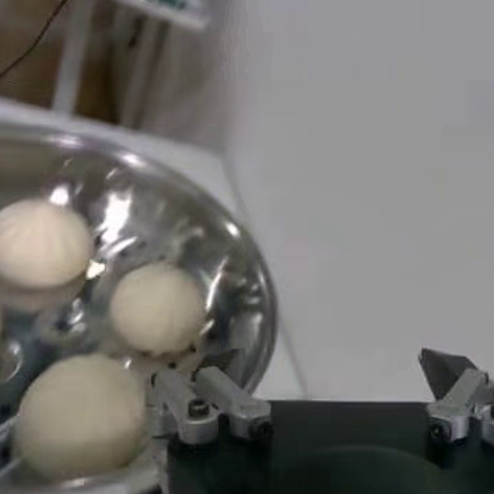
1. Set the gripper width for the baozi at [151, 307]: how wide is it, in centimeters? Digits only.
7.3
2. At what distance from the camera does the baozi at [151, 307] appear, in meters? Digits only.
0.353
